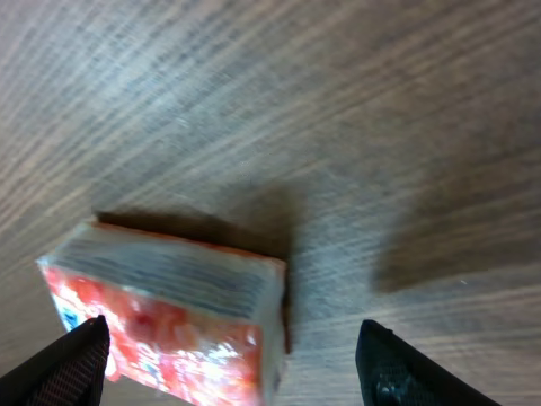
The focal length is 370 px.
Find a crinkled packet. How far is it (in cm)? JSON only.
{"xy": [186, 294], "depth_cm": 9.2}
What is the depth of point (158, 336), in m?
0.095
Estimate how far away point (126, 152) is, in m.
0.112
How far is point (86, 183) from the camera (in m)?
0.126
